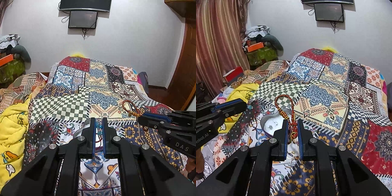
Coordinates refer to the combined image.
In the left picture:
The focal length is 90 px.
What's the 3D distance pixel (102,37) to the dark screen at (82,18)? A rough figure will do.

Roughly 43 cm.

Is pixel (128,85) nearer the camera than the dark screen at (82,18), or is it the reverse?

Pixel (128,85).

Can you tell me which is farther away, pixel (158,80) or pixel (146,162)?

Pixel (158,80).

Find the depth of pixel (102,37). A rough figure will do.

Roughly 120 cm.

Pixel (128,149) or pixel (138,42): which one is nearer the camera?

Pixel (128,149).

